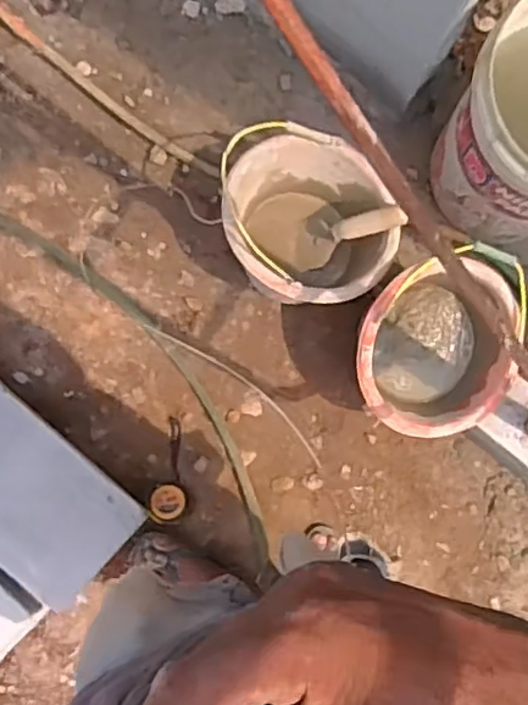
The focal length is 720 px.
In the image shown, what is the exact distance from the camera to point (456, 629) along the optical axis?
0.703 feet

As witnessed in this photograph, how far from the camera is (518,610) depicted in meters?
1.424

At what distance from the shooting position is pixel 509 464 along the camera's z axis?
1450mm

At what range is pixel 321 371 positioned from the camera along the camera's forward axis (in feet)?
4.690

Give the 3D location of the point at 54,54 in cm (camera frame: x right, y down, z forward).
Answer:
(-40.7, -56.6, 152.6)

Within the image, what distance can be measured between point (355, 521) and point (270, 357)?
0.364 m

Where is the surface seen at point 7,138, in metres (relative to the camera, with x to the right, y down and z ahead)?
(-0.481, -0.391, 1.454)

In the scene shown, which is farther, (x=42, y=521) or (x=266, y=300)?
(x=266, y=300)

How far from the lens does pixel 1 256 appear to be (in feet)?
4.515

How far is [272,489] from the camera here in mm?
1356

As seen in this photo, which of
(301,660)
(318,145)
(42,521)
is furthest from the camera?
(318,145)

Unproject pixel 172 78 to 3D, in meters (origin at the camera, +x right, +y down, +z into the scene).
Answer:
(-0.183, -0.541, 1.569)

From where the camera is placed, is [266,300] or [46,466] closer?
[46,466]

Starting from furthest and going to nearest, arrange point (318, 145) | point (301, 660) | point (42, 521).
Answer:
point (318, 145) > point (42, 521) > point (301, 660)

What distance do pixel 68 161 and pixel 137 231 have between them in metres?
0.185

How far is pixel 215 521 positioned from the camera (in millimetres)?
1340

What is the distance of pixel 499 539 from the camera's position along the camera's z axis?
1.428 metres

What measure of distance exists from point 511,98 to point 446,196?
21.1 cm

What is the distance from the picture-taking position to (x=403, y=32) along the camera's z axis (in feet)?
4.187

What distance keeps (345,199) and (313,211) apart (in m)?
0.063

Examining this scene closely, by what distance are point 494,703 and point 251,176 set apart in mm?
1227

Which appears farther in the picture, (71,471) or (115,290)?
(115,290)

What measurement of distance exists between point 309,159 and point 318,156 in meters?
0.018
